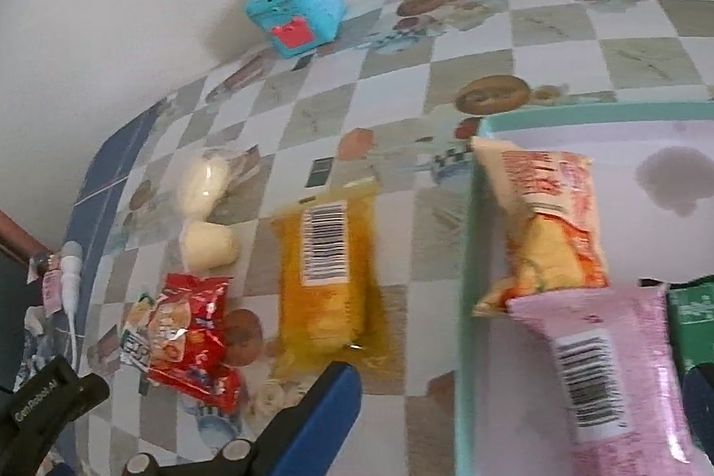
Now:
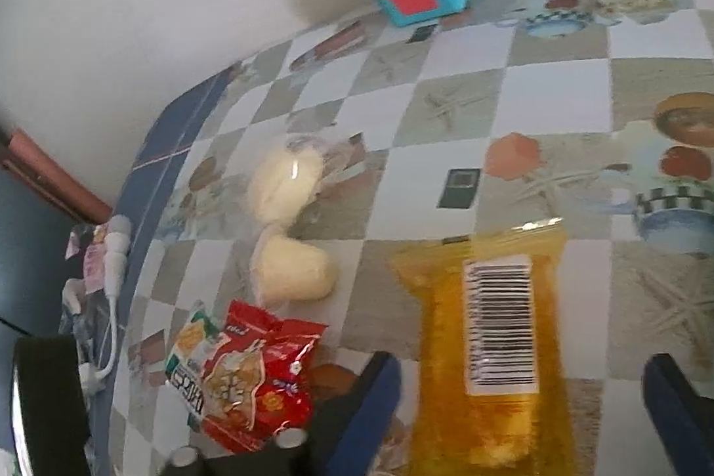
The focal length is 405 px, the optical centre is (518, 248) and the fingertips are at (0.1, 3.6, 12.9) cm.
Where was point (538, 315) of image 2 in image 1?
[351, 234]
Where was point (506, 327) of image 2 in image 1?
[328, 242]
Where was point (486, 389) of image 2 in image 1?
[314, 281]
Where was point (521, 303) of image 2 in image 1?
[338, 226]
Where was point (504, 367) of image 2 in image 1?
[326, 267]
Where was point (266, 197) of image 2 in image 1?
[189, 195]
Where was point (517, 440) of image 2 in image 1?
[334, 313]
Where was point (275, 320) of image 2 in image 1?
[197, 281]
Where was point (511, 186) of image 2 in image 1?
[352, 164]
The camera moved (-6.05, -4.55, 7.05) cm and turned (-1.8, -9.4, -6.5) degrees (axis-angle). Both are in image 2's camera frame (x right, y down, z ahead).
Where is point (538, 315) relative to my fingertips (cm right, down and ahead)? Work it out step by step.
Match in image 1: (351, 234)
Lens distortion: too large to triangulate
Depth by eye ≈ 14.0 cm
Right of the camera = (x - centre x) × depth / focal length = (538 - 518) × 14.0 / 405 = 0.7 cm
Down from the camera = (y - centre y) × depth / focal length = (315 - 248) × 14.0 / 405 = 2.3 cm
Offset = (right, down, depth) - fingertips = (0.7, 2.3, 14.0) - (0.1, 3.6, 12.9) = (0.6, -1.3, 1.1) cm
Would the fingertips close on that exact spot? maybe
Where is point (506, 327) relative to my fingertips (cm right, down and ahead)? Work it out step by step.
Match in image 1: (328, 242)
Lens distortion: significant, but it mostly cancels in the depth
Without the rotation = (328, 242) rotated by (1.8, 9.4, 6.5) degrees = (406, 213)
Shift in y = 213 - 327 = -114 px
Pixels from centre = 213 - 248 = -35 px
Depth = (focal length × move down - pixels from centre × move ahead) / shift = (405 × (-4.55) - (-35) × 7.05) / (-114) = (-1842.75 - (-246.75)) / (-114) = -1596 / (-114) = 14.0 cm
Right of the camera = (x - centre x) × depth / focal length = (506 - 518) × 14.0 / 405 = -0.4 cm
Down from the camera = (y - centre y) × depth / focal length = (327 - 248) × 14.0 / 405 = 2.7 cm
Offset = (right, down, depth) - fingertips = (-0.4, 2.7, 14.0) - (0.1, 3.6, 12.9) = (-0.5, -0.9, 1.1) cm
Would the fingertips close on that exact spot? maybe
